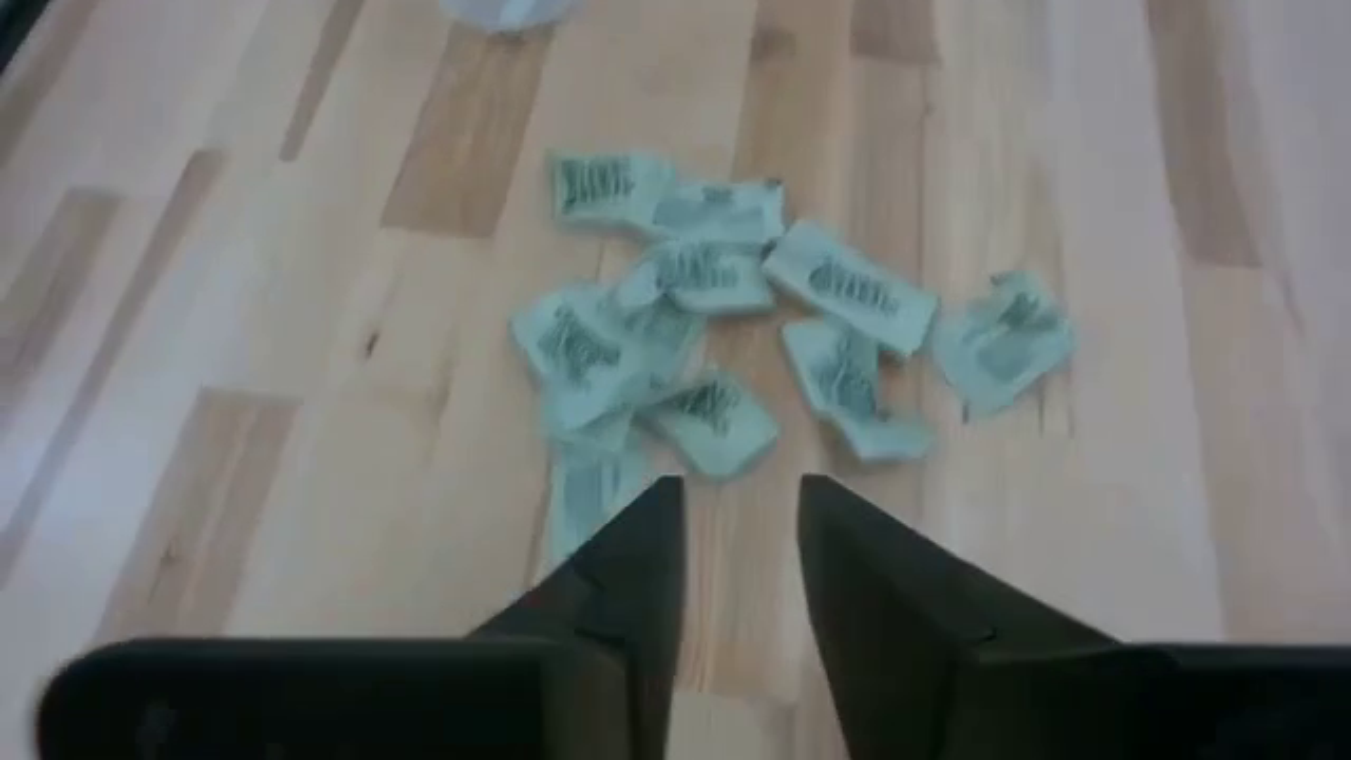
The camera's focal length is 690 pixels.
- real length of the green sachet near <817, 267> (meters): 0.06
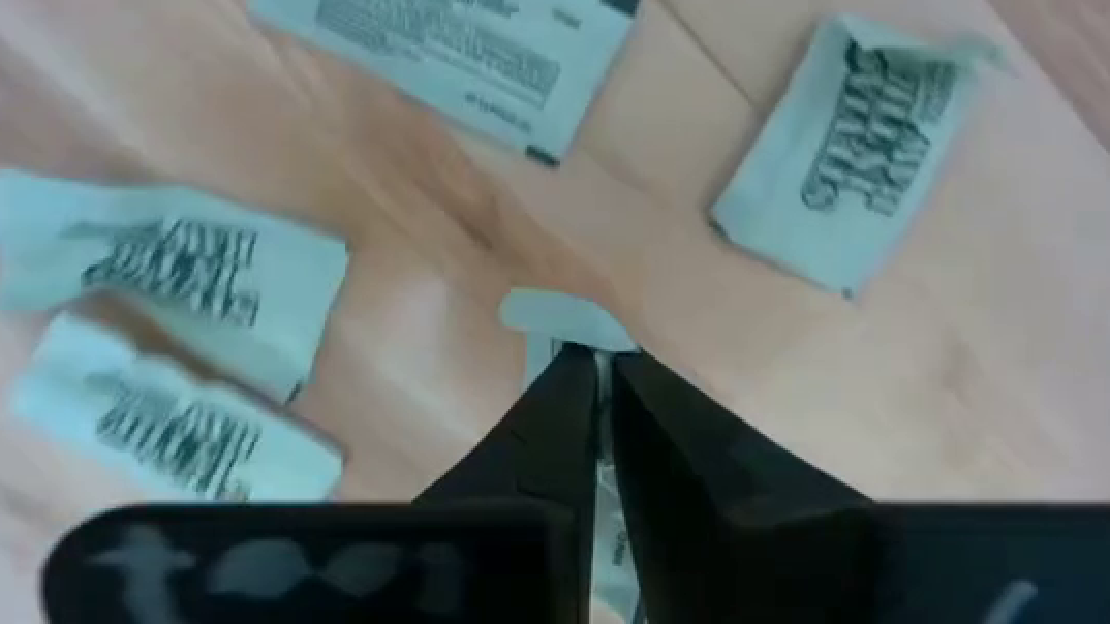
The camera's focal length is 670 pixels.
- real length of the light green sachet near <817, 207> (meters): 0.05
